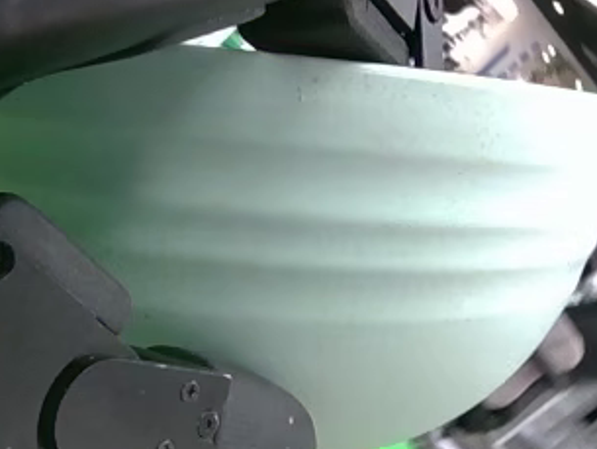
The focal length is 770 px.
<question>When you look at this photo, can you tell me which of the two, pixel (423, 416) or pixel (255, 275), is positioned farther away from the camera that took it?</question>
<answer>Pixel (423, 416)</answer>
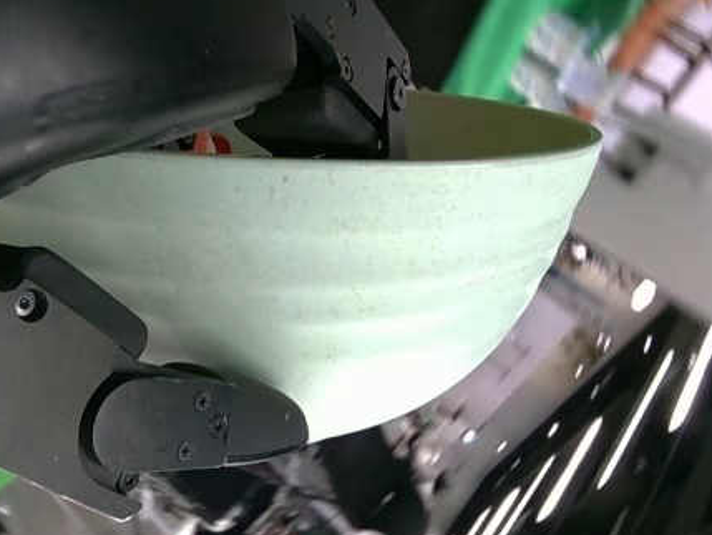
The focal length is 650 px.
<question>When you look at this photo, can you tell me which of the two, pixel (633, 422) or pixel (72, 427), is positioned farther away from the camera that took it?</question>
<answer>Pixel (633, 422)</answer>
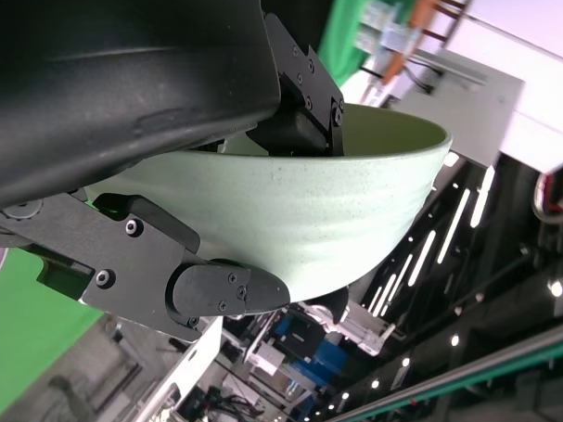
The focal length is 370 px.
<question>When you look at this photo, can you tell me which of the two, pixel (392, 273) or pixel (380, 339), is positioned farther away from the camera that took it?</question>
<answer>Pixel (392, 273)</answer>
